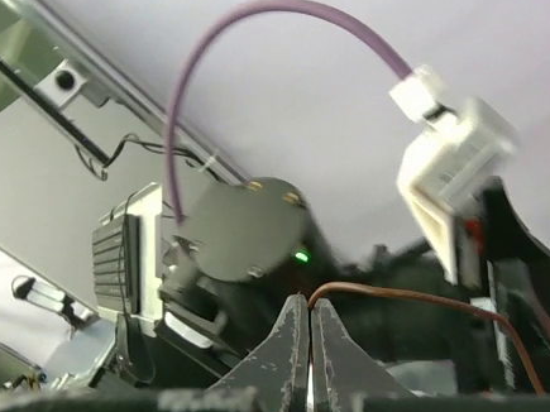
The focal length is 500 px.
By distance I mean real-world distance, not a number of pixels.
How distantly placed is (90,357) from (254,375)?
2.72 meters

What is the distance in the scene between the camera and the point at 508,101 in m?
0.51

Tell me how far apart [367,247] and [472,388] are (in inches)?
20.48

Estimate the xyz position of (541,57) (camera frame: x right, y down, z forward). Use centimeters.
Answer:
(25.7, -14.3, 46.4)

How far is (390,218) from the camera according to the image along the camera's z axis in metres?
0.68

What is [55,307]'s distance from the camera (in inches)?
112.89

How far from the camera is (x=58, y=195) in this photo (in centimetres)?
216.2

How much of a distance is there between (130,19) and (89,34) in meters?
0.07

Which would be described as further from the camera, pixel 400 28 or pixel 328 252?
pixel 400 28

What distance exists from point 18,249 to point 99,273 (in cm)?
130.0

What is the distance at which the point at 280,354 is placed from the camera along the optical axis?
0.313 feet

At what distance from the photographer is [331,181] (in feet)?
2.22

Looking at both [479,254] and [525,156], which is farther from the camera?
[525,156]

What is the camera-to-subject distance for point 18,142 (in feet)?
7.03

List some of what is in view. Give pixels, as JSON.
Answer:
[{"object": "brown cable", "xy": [412, 297]}]

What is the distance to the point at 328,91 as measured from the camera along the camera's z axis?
1.910 feet

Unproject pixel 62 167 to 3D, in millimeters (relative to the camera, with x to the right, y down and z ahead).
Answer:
(-900, -160, 2200)

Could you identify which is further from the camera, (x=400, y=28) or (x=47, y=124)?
(x=47, y=124)
